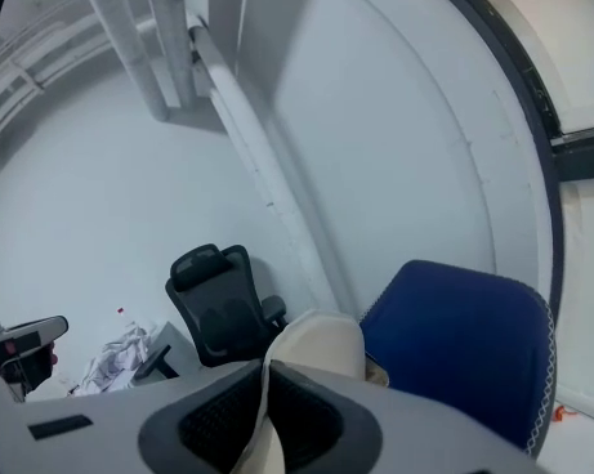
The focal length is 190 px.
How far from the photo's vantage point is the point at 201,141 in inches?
41.65

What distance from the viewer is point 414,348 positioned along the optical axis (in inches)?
12.47

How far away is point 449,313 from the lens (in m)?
0.251

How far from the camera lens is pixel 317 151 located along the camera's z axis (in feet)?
2.395

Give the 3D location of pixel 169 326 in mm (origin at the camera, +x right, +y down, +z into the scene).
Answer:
(-728, 502, 892)

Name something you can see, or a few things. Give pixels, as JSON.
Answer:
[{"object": "cream fabric", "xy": [317, 343]}]

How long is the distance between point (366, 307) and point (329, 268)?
256 mm

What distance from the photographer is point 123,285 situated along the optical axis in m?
0.841

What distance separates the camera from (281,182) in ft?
2.316

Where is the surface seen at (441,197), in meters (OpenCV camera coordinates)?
(0.318, -0.093, 0.390)

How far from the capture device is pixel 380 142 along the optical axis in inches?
18.74

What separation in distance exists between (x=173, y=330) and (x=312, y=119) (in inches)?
49.45

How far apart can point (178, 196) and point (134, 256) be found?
17.21 inches

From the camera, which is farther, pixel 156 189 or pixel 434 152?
pixel 156 189

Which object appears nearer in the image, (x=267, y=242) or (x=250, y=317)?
(x=250, y=317)

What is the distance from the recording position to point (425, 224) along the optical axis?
455 mm

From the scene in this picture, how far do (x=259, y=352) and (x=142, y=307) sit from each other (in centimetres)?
74.3

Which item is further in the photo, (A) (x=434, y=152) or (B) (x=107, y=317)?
(B) (x=107, y=317)
